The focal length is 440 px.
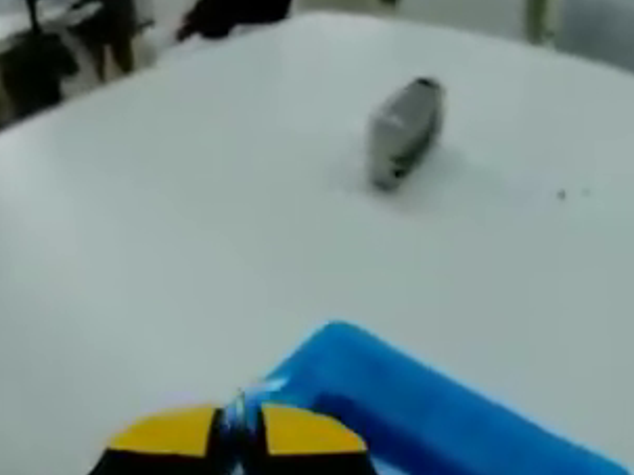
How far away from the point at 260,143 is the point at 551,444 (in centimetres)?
39.1

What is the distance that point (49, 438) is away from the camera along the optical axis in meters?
0.199

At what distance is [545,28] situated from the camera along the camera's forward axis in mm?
2141

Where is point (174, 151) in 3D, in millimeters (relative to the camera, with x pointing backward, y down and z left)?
(-452, -91, 151)

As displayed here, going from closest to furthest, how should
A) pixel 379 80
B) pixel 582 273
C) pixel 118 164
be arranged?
pixel 582 273
pixel 118 164
pixel 379 80

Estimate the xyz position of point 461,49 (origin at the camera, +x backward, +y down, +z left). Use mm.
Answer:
(-736, -331, -277)

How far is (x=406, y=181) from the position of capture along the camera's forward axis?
400mm

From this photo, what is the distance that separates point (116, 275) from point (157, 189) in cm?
11.6

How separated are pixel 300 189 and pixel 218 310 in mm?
150

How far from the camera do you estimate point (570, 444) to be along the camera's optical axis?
0.150 meters

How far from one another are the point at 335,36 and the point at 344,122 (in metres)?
0.403

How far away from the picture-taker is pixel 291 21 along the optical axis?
914 mm

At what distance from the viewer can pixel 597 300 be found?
0.279m

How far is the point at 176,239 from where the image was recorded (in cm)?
33.9

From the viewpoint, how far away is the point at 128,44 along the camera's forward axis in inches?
77.34

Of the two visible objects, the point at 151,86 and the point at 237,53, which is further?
the point at 237,53

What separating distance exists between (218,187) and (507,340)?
275 mm

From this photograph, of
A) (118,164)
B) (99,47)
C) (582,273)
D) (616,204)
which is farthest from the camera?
(99,47)

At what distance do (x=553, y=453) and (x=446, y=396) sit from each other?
0.058 meters

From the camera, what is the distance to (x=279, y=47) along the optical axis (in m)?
0.752

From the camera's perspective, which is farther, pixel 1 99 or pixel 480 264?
pixel 1 99

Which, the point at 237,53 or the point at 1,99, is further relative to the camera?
the point at 1,99

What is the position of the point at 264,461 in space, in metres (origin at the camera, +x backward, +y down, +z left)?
(-0.079, 0.044, 0.008)
